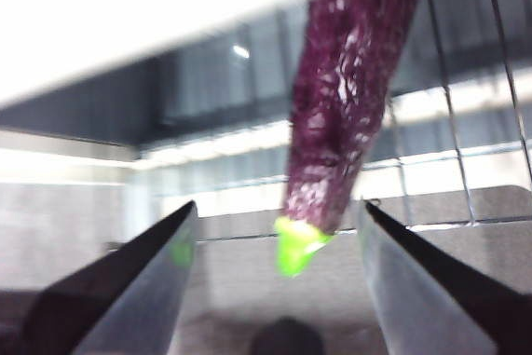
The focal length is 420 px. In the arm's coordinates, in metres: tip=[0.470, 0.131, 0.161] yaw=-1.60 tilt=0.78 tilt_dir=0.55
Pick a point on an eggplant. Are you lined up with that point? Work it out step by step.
Eggplant: pixel (344, 107)
Going straight down, the gripper lands at: (314, 216)
Error right in the image ≈ 0.016 m
Error up in the image ≈ 0.036 m
Image right, in the arm's axes = (cos(yaw), sin(yaw)) = (cos(-1.60), sin(-1.60)) = (-0.029, -1.000)
Image up, in the arm's axes = (-sin(yaw), cos(yaw)) = (1.000, -0.029)
Move = error right × image right + error up × image up = 0.016 × (-0.029, -1.000) + 0.036 × (1.000, -0.029) = (0.036, -0.017) m
New position = tip + move = (0.470, 0.131) + (0.036, -0.017) = (0.506, 0.114) m
Distance to move = √(0.036² + (-0.017)²) = 0.040 m
Lined up (within 0.02 m)? 0.040 ≥ 0.02, so no
